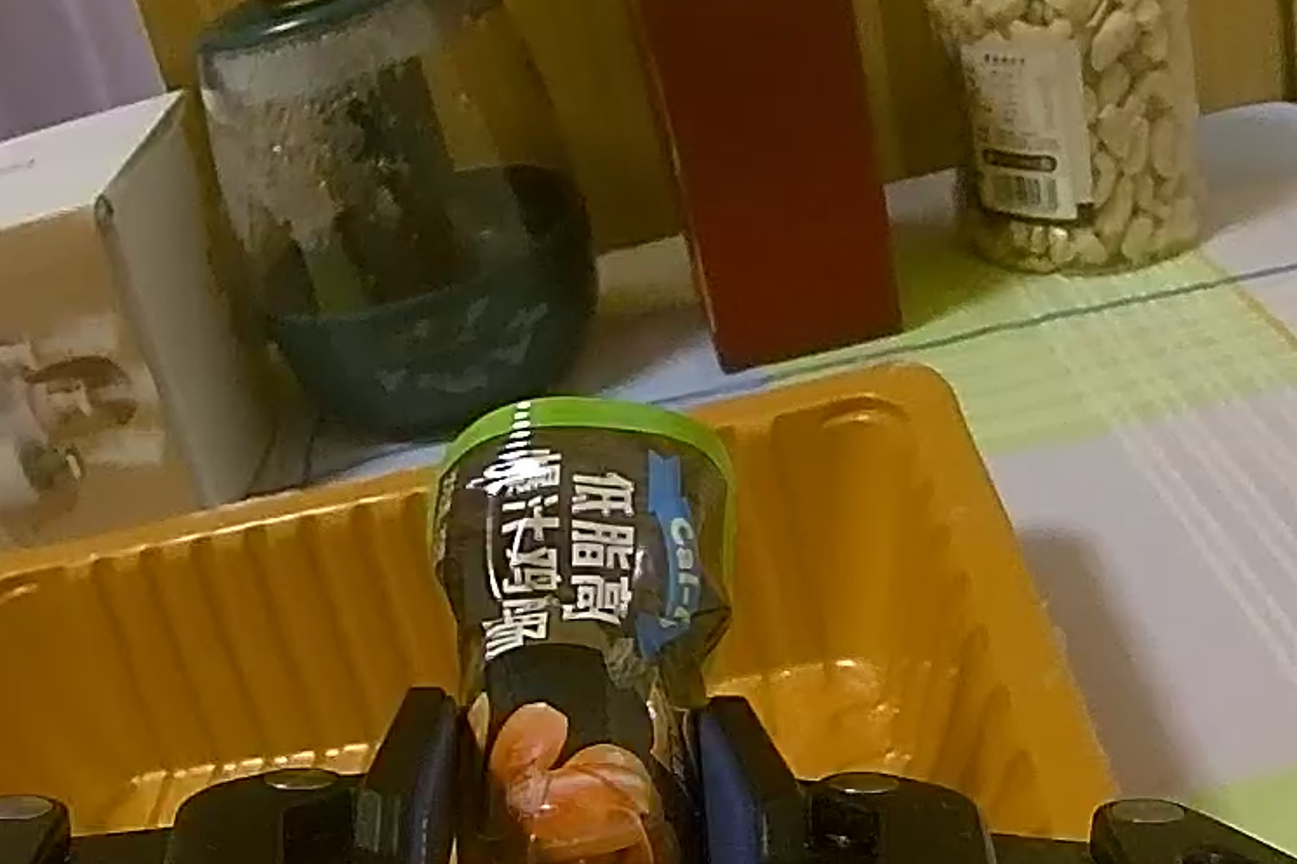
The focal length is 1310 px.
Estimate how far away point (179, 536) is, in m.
0.328
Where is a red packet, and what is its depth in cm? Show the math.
Location: (748, 23)
Endpoints: (664, 123), (864, 79)
Apparent size = sqrt((864 - 664)^2 + (123 - 79)^2) = 205 px
Physical size ≈ 6.7 cm
Depth = focal length * physical size / apparent size = 1310 * 6.7 / 205 = 42.8 cm
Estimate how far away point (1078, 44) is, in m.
0.413
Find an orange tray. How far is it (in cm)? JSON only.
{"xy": [110, 673], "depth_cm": 33.8}
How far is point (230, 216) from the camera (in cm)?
45.0
